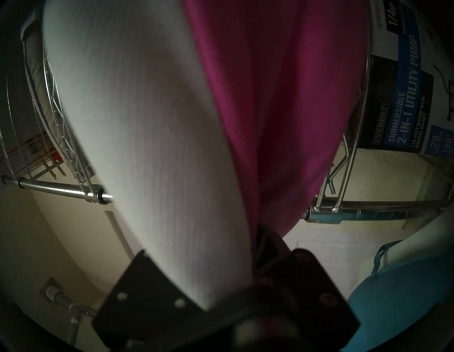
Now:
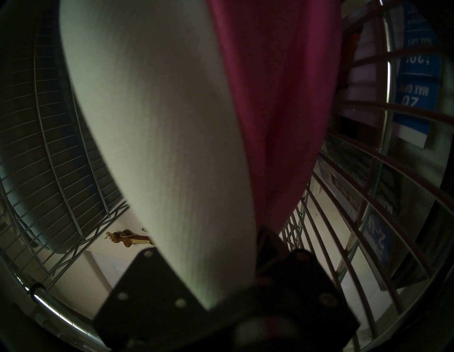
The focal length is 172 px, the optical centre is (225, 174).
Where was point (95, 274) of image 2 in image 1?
[116, 234]
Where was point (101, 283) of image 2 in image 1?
[121, 244]
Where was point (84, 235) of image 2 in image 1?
hidden
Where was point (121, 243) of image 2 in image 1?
hidden
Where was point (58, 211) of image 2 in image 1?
hidden
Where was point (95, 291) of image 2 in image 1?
[113, 253]
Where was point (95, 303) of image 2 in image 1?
[112, 267]
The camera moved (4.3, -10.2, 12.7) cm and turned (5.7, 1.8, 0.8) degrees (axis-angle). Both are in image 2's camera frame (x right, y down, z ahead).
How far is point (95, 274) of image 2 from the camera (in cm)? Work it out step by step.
Match in image 1: (116, 234)
Lens distortion: too large to triangulate
Estimated depth ≈ 102.2 cm
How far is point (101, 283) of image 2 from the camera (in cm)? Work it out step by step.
Match in image 1: (121, 244)
Lens distortion: too large to triangulate
Estimated depth ≈ 106.3 cm
